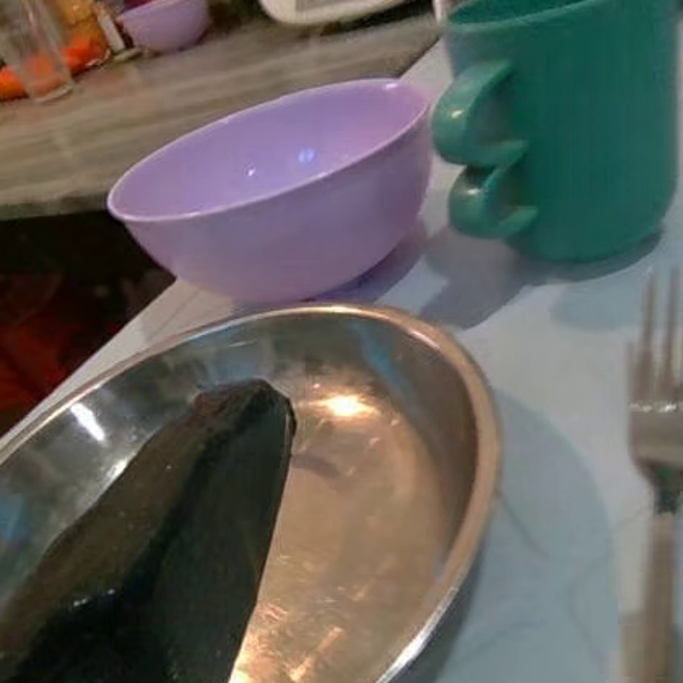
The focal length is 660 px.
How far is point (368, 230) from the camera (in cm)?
24.6
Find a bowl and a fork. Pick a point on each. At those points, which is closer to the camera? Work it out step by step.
Bowl: at (163, 25), depth ≈ 93.8 cm
Fork: at (672, 407), depth ≈ 17.5 cm
Comparison: 17.5 < 93.8
Answer: fork
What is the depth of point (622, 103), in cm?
20.1
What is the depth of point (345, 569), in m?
0.17
